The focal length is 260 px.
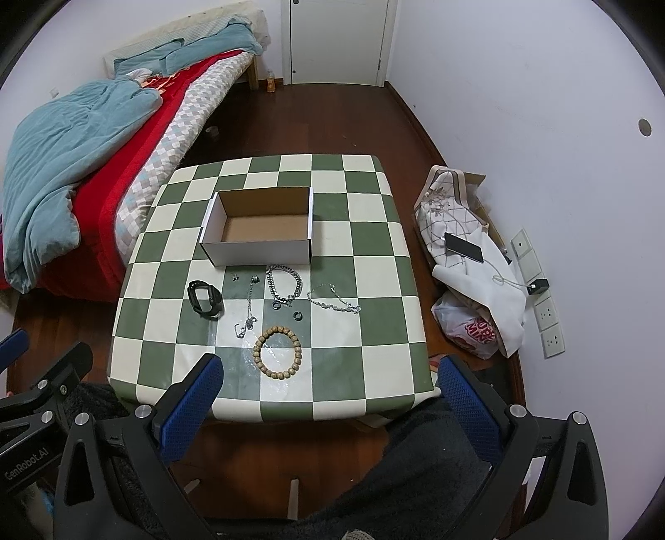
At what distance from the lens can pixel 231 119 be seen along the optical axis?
1448 mm

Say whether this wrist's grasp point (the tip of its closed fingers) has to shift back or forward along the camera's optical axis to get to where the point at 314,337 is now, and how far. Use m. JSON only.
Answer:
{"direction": "forward", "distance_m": 0.245}

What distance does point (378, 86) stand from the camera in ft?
6.094

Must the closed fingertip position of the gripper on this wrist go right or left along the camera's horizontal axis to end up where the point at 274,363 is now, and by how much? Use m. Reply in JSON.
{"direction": "left", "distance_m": 0.082}

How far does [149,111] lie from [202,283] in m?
0.822

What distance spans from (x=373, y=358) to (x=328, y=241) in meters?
0.216

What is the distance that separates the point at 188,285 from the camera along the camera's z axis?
15.75 inches

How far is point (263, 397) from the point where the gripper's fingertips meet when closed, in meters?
0.254

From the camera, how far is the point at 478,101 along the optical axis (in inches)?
30.04

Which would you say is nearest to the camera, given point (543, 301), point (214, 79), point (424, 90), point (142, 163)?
point (142, 163)

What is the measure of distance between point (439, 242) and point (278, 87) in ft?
6.780

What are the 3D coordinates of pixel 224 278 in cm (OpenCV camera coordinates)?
(-18.1, -0.6, 41.0)

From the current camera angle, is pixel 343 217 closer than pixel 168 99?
Yes

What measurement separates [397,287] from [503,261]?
568 millimetres

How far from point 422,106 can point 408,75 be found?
382 mm

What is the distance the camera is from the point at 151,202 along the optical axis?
1.738 ft

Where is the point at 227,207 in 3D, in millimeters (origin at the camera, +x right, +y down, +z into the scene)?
(-197, -143, 445)

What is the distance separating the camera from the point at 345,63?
163.0 cm

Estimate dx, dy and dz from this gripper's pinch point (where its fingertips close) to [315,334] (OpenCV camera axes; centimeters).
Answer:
(-2.4, 4.0, 24.7)

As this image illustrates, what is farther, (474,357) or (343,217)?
(474,357)

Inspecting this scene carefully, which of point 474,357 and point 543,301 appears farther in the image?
point 474,357

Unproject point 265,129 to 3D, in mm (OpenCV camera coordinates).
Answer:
(-410, -967, 1375)

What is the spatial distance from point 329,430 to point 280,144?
4.599ft

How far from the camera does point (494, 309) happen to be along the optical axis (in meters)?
0.598

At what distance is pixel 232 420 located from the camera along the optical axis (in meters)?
0.322

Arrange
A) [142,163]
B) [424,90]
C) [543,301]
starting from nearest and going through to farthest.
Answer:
[142,163]
[543,301]
[424,90]

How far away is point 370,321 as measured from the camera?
38.9cm
